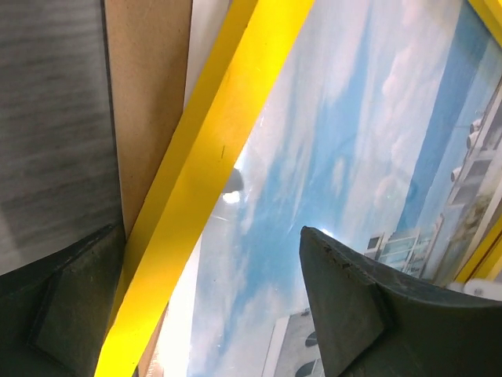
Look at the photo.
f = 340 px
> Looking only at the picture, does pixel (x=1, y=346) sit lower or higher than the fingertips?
lower
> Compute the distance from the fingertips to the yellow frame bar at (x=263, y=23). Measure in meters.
~0.084 metres
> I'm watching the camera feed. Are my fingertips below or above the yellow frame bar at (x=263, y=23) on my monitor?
below
